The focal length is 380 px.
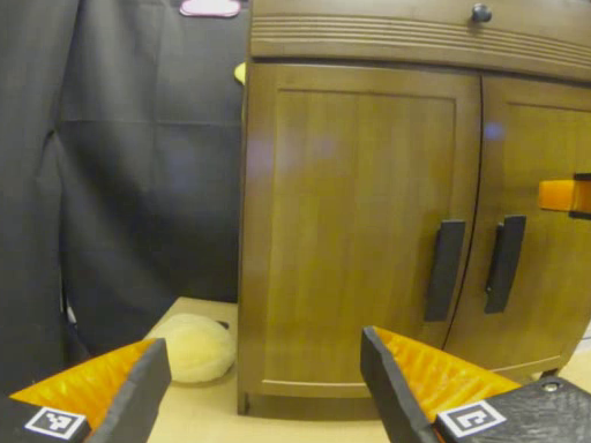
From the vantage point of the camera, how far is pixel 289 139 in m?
0.319

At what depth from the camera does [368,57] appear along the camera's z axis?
29.4 centimetres

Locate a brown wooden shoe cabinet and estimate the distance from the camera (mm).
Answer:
(425,196), 333 mm

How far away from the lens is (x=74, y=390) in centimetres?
9.2

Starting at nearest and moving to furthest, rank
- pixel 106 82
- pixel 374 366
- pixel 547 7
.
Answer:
pixel 374 366 < pixel 547 7 < pixel 106 82

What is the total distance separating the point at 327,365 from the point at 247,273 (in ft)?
0.518

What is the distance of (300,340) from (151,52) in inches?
30.54

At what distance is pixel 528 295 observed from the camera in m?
0.361

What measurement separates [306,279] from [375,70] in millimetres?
233

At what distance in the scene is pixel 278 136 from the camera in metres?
0.318

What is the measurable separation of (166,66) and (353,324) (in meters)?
0.744

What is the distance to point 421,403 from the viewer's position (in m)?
0.096

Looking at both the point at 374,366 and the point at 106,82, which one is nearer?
the point at 374,366

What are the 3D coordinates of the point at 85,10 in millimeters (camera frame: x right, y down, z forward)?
(-534, -589, 680)

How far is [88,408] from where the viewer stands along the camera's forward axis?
0.086 metres

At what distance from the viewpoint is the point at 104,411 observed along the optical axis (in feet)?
0.286

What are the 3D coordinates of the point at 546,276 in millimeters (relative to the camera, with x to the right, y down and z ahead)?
(288, 87, 353)

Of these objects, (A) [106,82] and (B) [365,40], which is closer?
(B) [365,40]
